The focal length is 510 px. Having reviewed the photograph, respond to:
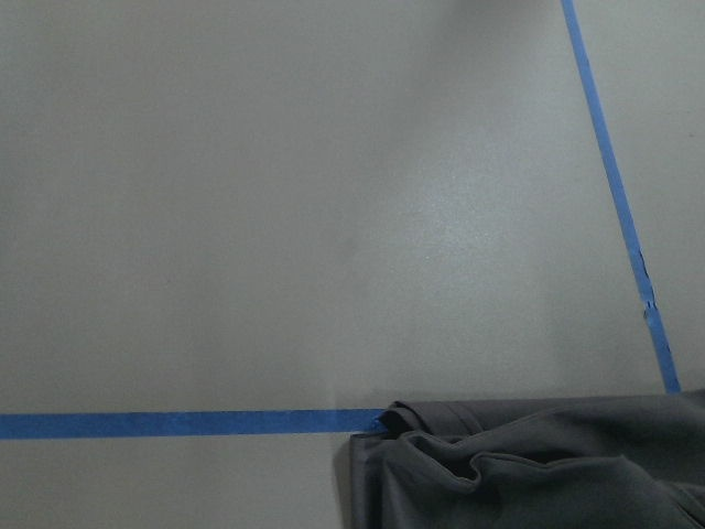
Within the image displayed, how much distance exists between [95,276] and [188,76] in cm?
12.7

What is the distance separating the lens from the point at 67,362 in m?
0.223

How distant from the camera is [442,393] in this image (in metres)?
0.250

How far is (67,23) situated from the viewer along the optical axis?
0.289 m

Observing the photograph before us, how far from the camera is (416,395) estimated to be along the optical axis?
0.247 m

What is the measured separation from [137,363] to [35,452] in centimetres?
5.1

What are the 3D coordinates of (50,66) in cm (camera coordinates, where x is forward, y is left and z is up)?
(27.6, 16.4, 10.9)

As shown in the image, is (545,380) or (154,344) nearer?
(154,344)

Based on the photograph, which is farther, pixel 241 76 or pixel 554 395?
pixel 241 76

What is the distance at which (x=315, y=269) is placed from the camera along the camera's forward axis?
26.2cm

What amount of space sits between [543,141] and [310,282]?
18.1 centimetres

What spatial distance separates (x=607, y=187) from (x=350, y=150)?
16.5 cm

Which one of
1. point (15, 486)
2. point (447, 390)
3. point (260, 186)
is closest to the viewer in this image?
point (15, 486)

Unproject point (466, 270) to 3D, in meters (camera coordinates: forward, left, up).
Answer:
(0.278, -0.062, -0.002)

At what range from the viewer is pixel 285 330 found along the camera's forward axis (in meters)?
0.247

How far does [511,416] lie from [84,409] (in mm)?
195

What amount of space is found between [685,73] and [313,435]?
377mm

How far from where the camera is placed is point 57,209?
0.813 feet

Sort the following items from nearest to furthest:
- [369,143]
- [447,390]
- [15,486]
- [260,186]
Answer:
[15,486]
[447,390]
[260,186]
[369,143]

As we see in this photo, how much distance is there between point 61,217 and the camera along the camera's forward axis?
0.809 ft

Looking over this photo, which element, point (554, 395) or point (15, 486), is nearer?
point (15, 486)

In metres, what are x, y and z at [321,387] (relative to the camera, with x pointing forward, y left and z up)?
(0.240, 0.015, -0.056)

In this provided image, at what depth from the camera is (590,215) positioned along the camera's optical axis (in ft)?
1.020
